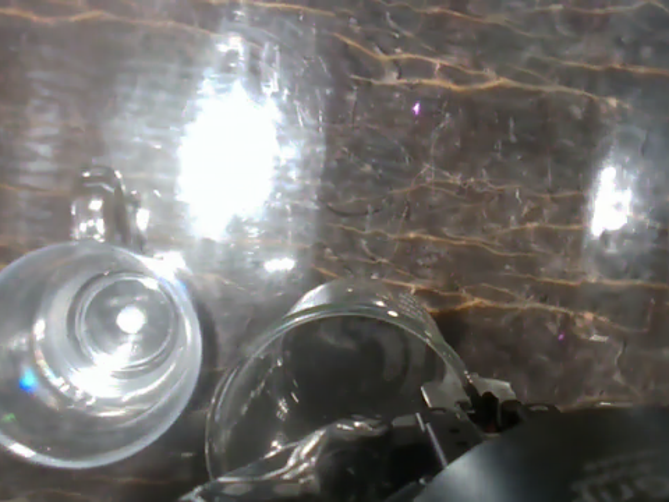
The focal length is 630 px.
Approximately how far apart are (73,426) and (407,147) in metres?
0.25

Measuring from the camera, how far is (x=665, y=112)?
17.27 inches

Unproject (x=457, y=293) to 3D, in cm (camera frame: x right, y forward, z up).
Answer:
(8.2, 41.8, -2.8)

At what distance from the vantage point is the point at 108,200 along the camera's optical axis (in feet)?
0.98

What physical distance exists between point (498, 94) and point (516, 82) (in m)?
0.01

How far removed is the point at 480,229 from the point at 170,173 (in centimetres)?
20.3

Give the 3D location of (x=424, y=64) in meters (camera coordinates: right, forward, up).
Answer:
(0.059, 0.414, 0.122)

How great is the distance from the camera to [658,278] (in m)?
0.44

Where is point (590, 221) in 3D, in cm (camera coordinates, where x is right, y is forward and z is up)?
(17.7, 43.2, 2.1)

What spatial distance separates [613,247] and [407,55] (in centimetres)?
19.5

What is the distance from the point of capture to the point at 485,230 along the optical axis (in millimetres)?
421

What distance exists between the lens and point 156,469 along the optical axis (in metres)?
0.39

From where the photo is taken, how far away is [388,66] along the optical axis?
41.0cm

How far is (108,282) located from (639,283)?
0.35 meters

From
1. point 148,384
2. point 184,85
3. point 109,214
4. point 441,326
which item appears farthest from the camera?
point 441,326

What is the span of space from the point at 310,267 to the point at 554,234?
0.555 ft

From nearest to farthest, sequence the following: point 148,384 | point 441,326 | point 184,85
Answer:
point 148,384, point 184,85, point 441,326

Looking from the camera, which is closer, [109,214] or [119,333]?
[109,214]

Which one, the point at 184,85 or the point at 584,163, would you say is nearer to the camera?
the point at 184,85

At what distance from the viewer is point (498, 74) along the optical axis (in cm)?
42.1

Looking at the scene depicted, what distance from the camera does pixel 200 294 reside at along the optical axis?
1.293ft

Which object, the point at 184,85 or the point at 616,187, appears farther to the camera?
the point at 616,187

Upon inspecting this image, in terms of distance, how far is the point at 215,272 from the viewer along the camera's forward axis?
395 mm
